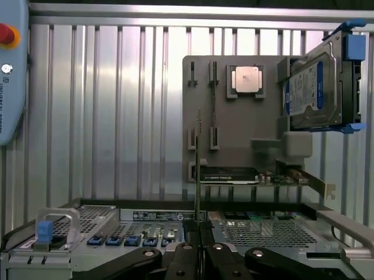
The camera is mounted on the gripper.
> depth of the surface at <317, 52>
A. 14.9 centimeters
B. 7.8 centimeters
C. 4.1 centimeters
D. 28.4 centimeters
D. 28.4 centimeters
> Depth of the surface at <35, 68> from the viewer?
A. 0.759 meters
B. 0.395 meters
B. 0.395 meters
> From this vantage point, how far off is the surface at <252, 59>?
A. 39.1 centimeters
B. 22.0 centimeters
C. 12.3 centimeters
A. 39.1 centimeters
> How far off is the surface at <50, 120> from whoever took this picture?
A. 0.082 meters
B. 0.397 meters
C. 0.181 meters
B. 0.397 meters
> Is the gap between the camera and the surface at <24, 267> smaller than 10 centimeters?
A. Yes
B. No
B. No
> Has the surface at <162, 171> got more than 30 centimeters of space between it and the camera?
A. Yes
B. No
A. Yes
